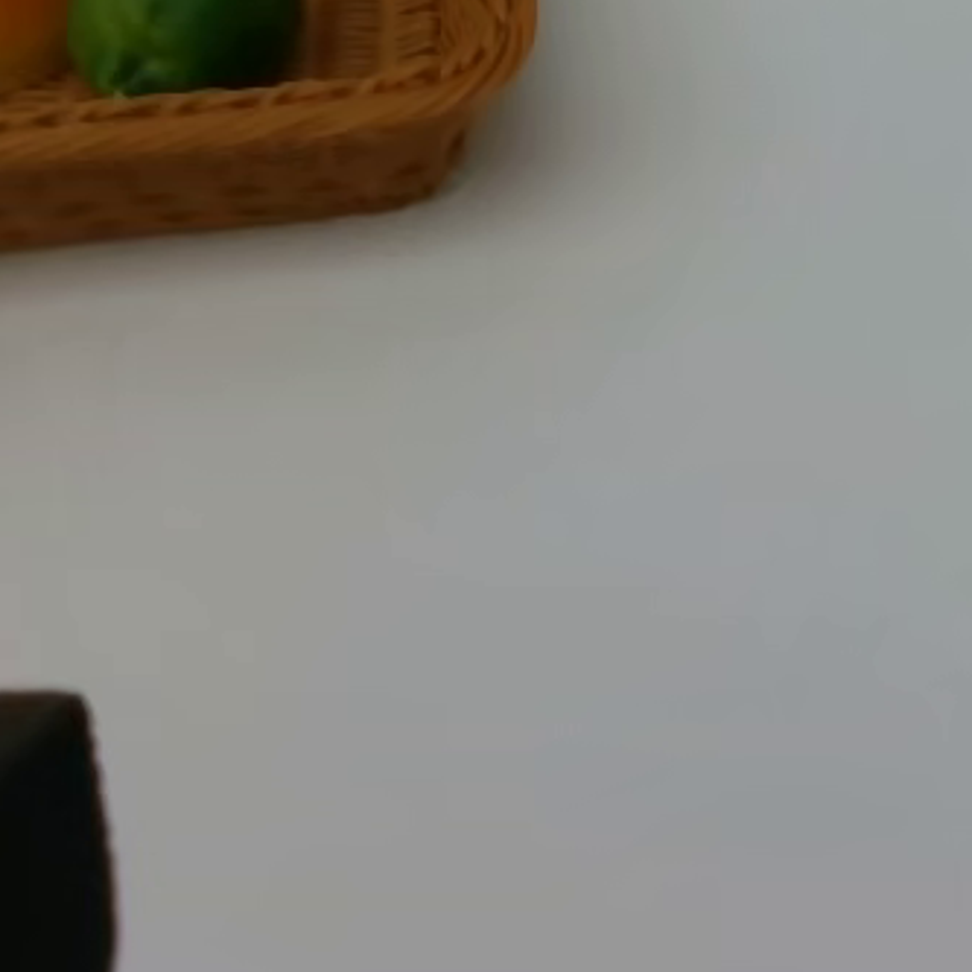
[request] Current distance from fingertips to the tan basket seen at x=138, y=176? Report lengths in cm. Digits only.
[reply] 40.6
